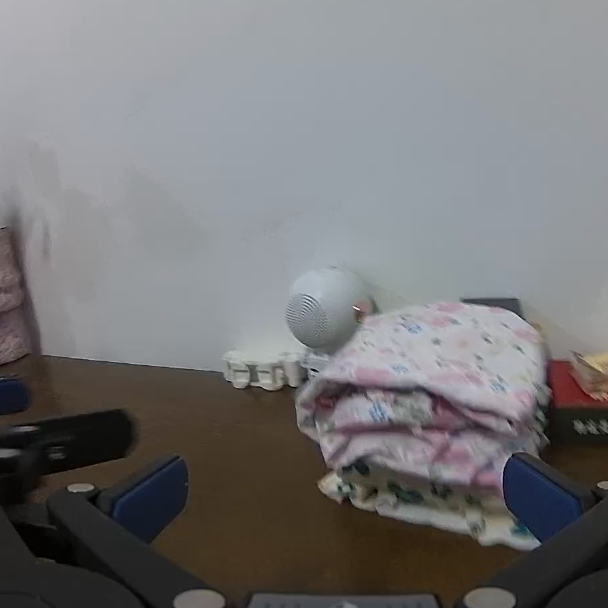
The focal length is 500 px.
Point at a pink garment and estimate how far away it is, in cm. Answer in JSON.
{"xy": [434, 390], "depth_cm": 25.8}
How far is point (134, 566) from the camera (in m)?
0.06
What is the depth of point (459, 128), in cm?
42.2
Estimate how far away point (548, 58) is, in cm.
36.7
